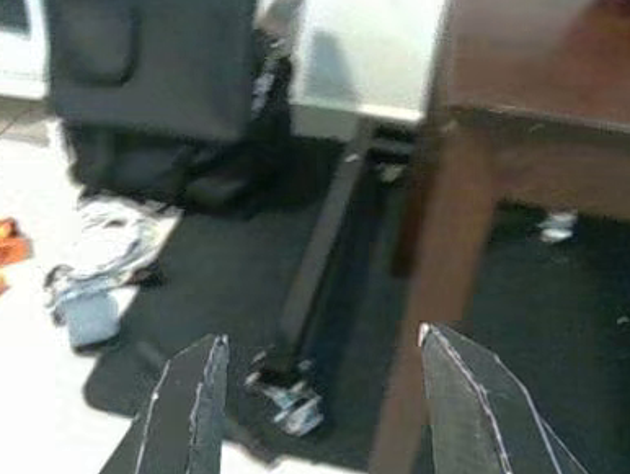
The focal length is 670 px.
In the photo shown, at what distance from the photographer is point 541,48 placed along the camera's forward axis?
19.13 inches

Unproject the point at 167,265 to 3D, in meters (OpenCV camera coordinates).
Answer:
(-0.279, 0.054, 1.237)

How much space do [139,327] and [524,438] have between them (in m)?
1.093

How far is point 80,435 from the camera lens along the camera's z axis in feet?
3.183

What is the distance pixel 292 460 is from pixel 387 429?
353 mm

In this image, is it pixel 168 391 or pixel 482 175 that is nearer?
pixel 168 391

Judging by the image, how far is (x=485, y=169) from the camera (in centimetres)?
44.3

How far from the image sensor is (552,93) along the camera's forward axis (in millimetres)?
428

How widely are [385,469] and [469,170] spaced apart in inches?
14.99

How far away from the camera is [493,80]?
438 mm

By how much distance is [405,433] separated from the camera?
654 mm

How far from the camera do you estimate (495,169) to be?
441 mm

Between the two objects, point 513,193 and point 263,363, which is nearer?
point 513,193

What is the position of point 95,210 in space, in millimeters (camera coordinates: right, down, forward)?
(-450, -55, 1339)

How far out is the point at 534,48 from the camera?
0.485m

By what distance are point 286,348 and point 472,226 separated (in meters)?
0.525

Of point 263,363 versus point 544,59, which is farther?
point 263,363
